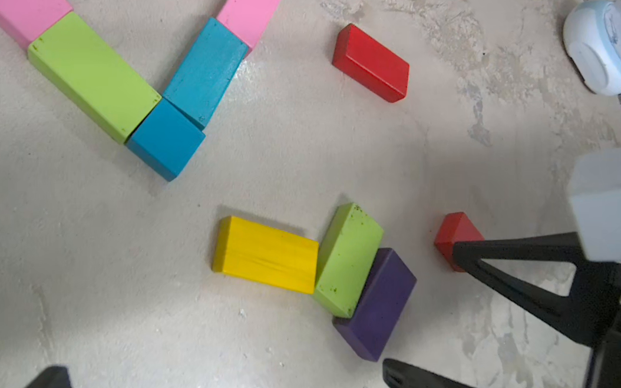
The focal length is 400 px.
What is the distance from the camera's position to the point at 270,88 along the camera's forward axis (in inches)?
10.03

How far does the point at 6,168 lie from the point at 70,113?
0.038m

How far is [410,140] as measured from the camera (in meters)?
0.326

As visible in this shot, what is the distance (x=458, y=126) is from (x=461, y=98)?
0.092 ft

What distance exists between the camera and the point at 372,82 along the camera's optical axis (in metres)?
0.300

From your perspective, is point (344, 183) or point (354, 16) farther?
point (354, 16)

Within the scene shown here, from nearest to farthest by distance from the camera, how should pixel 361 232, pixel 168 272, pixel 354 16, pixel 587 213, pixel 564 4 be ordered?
pixel 587 213 → pixel 168 272 → pixel 361 232 → pixel 354 16 → pixel 564 4

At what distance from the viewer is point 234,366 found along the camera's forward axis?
210 mm

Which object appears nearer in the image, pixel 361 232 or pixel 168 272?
pixel 168 272

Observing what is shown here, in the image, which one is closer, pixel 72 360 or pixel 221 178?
pixel 72 360

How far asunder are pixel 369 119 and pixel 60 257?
223 millimetres

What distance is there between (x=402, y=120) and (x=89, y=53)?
0.233 meters

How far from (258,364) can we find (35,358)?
110 millimetres

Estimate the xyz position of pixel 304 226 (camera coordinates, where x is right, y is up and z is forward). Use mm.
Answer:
(-6, -18, 253)

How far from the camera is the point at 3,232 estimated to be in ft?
0.510

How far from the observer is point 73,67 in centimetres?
17.0

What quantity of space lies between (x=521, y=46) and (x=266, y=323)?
409 millimetres

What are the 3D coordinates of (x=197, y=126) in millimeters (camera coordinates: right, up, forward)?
(-63, 35, 208)

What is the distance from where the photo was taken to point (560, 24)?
20.94 inches

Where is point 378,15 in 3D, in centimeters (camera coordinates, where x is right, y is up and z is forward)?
(5.3, 13.9, 33.2)

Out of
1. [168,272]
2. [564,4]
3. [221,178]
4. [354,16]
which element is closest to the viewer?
[168,272]

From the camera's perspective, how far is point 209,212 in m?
0.215

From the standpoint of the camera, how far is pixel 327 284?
0.788ft
